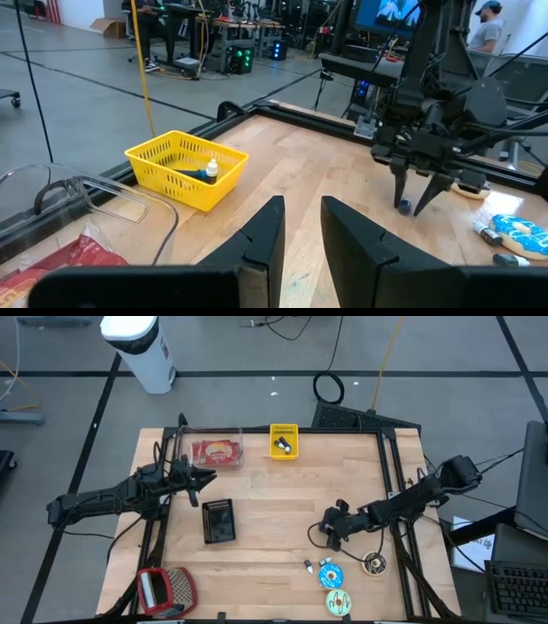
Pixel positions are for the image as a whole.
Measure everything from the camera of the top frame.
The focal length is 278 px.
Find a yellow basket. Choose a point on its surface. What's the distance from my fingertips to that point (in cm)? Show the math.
Where the fingertips would meet: pixel (302, 205), depth ≈ 11.0 cm
Yellow basket: pixel (163, 153), depth ≈ 46.5 cm
Ahead = object depth - fingertip depth = 46.5 - 11.0 = 35.5 cm
Right of the fingertips ≈ -20.0 cm
Down from the fingertips ≈ -2.5 cm
Straight-line distance = √(ahead² + right² + down²) = √(35.5² + (-20.0)² + (-2.5)²) = 40.8 cm
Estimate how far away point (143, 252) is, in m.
0.323
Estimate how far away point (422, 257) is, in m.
0.061
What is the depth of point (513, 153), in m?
1.582
